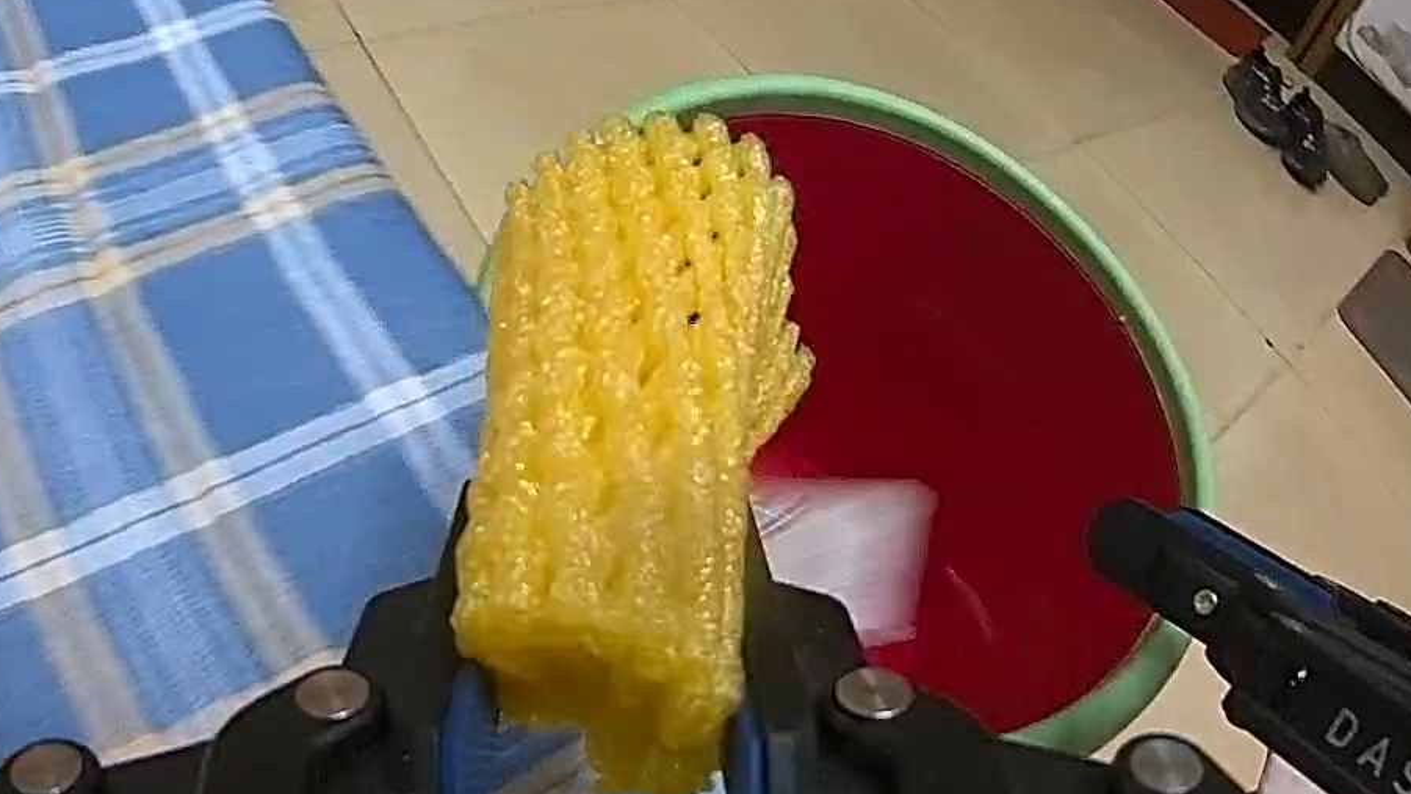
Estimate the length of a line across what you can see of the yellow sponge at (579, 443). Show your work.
Real span ~ 2.8 cm
Edge pixels: (483, 431), (747, 465)
Span in the image = sqrt((747 - 483)**2 + (465 - 431)**2) = 266 px
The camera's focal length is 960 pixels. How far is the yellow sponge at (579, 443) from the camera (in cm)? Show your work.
Depth = focal length * real span / span in the image = 960 * 2.8 / 266 = 10.1 cm
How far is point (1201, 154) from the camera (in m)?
1.547
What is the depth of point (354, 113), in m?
1.119
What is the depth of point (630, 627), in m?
0.081
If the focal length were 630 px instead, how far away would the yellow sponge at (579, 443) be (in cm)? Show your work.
Depth = focal length * real span / span in the image = 630 * 2.8 / 266 = 6.6 cm
